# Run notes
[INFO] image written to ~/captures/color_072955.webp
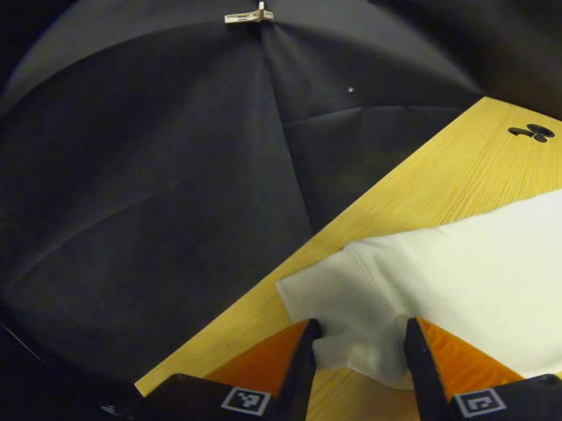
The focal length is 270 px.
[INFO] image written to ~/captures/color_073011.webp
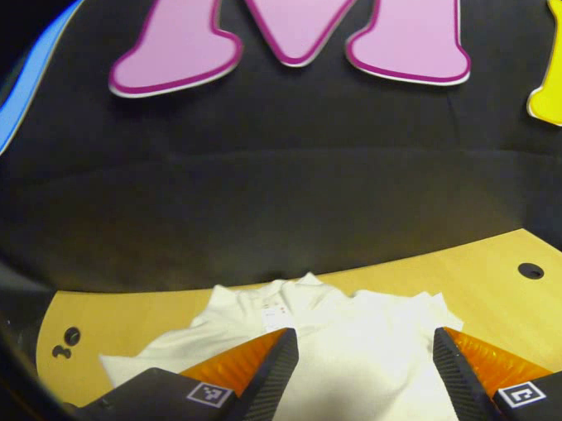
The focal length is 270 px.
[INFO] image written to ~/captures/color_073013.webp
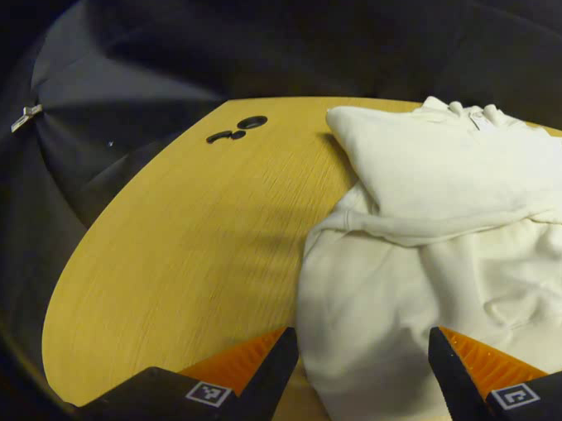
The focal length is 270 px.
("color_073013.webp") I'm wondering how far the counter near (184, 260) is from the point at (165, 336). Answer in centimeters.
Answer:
Approximately 8.4 cm
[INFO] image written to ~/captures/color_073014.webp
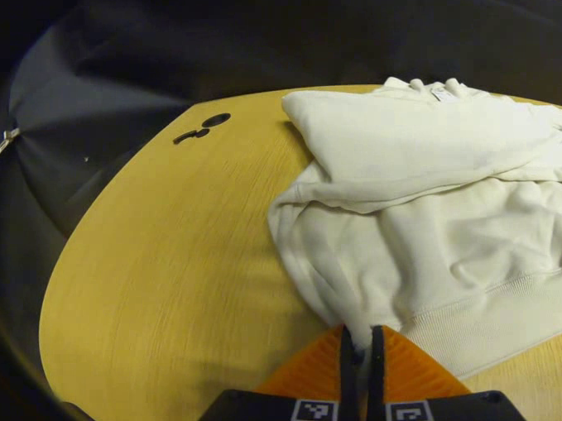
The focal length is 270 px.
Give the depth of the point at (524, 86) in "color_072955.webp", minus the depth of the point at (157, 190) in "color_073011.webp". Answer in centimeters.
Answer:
5.2 cm
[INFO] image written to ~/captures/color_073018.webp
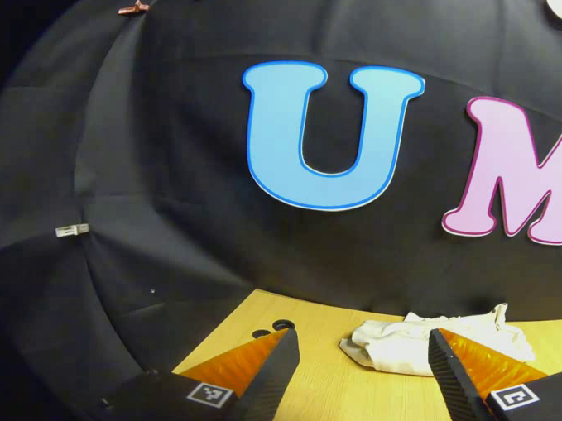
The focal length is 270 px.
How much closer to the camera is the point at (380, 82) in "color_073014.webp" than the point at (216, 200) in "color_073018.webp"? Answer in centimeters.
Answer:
18.6 cm
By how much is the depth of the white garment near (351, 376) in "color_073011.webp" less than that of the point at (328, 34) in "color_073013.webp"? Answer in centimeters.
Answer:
12.5 cm
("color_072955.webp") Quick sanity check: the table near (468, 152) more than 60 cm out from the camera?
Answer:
No
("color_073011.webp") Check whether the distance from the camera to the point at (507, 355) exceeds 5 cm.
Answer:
Yes
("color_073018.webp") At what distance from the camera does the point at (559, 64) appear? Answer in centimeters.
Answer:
Approximately 22.4 cm
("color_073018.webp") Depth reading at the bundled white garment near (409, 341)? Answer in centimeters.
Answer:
Approximately 45.2 cm
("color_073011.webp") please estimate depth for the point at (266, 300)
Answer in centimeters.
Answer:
Approximately 34.8 cm
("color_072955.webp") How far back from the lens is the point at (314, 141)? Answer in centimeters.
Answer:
Approximately 56.8 cm
